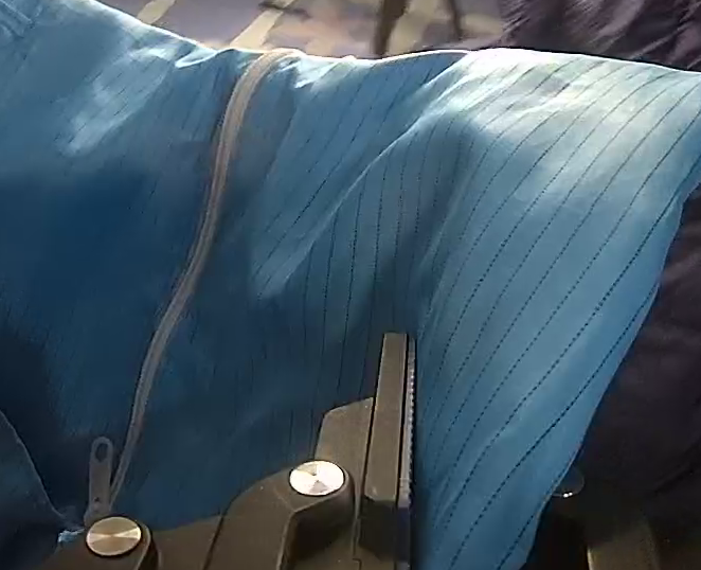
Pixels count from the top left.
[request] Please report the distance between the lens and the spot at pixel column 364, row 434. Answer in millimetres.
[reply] roughly 94 millimetres
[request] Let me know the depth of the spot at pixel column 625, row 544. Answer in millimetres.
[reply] roughly 69 millimetres
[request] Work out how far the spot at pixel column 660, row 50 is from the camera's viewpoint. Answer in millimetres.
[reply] roughly 316 millimetres
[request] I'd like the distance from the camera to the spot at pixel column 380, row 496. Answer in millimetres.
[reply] roughly 83 millimetres
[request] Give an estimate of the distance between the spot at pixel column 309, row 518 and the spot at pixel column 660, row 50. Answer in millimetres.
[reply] roughly 334 millimetres
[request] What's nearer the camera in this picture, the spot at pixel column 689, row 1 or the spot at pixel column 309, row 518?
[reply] the spot at pixel column 309, row 518
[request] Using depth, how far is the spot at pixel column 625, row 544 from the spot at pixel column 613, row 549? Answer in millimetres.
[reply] roughly 2 millimetres
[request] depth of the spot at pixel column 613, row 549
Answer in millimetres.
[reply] roughly 68 millimetres
